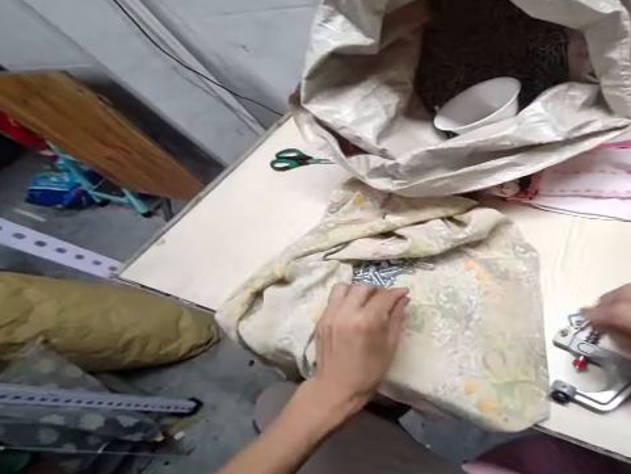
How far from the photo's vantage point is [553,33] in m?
0.496

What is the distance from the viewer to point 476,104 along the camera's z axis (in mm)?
454

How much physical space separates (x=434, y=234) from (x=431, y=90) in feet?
1.012

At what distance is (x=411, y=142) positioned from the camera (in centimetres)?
46.0

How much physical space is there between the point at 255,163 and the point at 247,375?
97.4 centimetres

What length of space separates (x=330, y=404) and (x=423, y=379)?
9.5 centimetres

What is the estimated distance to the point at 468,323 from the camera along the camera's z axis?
393mm

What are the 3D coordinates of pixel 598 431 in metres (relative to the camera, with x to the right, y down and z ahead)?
(0.221, 0.205, 0.288)

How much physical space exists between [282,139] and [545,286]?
0.541m

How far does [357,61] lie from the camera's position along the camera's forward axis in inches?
18.19

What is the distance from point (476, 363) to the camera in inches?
14.48

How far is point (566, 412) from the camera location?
12.14 inches

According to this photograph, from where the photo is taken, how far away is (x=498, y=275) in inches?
15.78

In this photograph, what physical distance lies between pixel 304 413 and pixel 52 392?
0.969m

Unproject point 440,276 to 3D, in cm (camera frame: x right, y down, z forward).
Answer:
(13.9, 5.8, 44.0)

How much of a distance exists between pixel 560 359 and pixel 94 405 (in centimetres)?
113.6

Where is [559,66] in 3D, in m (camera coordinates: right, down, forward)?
(0.334, -0.316, 0.492)

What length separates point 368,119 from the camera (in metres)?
0.449
